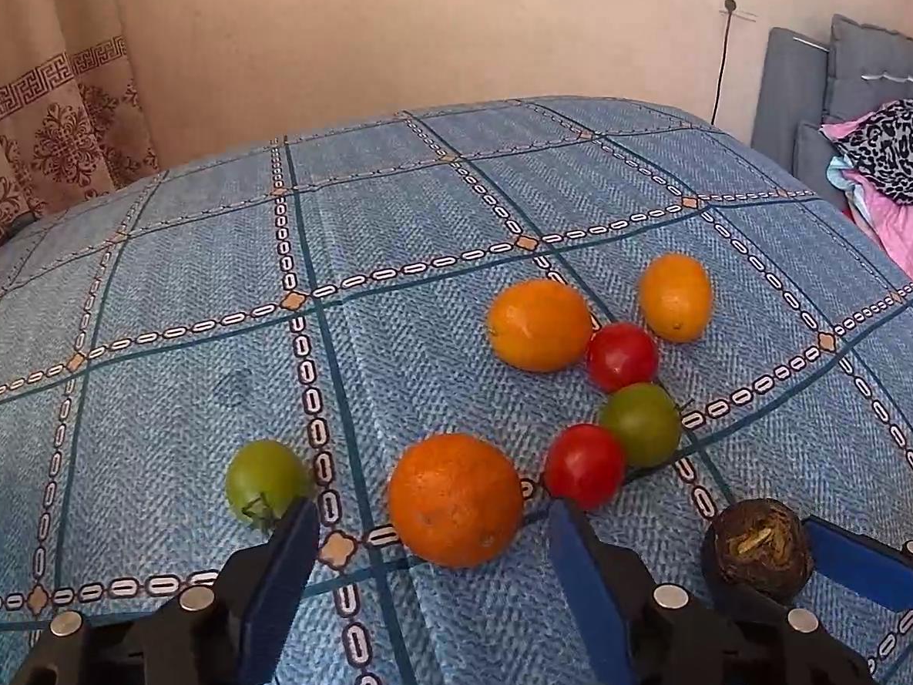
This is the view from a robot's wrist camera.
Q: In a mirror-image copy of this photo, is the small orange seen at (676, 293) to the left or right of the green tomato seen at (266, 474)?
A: left
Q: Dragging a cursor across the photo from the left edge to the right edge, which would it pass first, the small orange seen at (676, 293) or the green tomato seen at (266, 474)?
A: the green tomato
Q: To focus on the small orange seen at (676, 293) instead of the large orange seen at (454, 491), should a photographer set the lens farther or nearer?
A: farther
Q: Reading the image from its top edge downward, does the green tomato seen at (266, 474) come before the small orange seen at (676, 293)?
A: no
